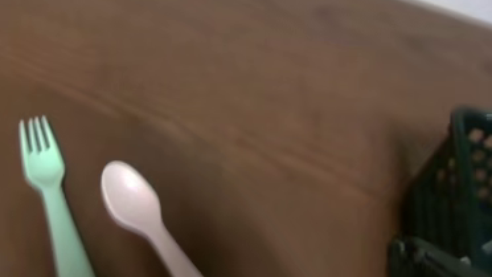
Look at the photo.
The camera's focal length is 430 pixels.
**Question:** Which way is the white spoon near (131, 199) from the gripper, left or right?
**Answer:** Left

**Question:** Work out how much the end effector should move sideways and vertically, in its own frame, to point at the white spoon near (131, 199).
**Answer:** 0.035 metres left; 0.113 metres down

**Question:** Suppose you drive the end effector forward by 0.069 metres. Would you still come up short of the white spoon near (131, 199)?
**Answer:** Yes

